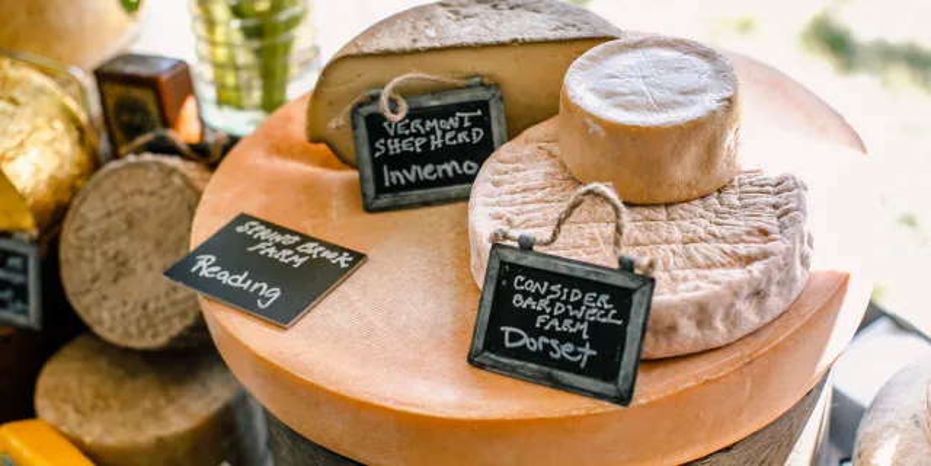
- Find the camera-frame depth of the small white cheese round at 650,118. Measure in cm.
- 68.3 cm
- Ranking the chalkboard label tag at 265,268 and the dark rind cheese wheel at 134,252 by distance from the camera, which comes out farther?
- the dark rind cheese wheel
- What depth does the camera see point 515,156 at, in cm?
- 75.8 cm
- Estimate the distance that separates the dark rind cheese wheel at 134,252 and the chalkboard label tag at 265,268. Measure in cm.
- 20.6 cm
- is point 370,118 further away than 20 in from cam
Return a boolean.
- true
